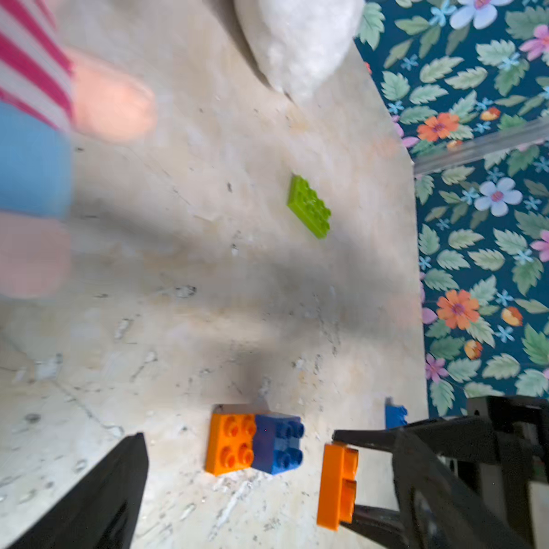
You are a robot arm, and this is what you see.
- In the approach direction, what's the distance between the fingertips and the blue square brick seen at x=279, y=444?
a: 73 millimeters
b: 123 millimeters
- a
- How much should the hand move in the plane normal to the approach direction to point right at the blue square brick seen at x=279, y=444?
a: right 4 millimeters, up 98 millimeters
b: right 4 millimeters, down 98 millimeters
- b
